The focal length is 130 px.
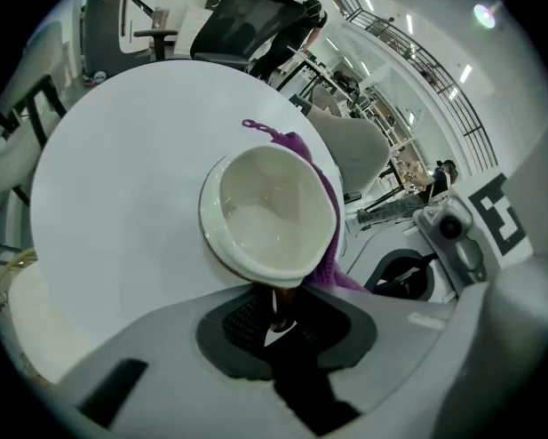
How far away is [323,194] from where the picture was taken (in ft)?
0.355

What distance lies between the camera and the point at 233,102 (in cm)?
18.9

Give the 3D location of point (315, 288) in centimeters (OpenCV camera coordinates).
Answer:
(2.5, 4.3, 7.6)

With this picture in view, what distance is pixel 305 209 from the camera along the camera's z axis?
11.7 cm

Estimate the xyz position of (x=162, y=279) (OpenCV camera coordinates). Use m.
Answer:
(-0.103, 0.056, 0.099)

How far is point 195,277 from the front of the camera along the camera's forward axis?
114mm

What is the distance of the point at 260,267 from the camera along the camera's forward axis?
7.6cm

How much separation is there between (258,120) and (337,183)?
0.205m

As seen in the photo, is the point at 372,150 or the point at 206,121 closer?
the point at 206,121

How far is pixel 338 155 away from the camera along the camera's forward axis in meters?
0.581

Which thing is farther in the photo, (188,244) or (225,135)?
(225,135)

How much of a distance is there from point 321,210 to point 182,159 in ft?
0.527

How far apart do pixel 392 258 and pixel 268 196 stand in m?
0.124

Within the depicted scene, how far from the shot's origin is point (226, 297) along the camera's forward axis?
0.071 m

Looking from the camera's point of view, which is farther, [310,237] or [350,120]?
[350,120]

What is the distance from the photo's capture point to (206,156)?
0.481ft

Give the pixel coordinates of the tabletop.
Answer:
(124, 187)

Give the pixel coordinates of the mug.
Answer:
[270,214]

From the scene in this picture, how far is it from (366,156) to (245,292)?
2.309 ft
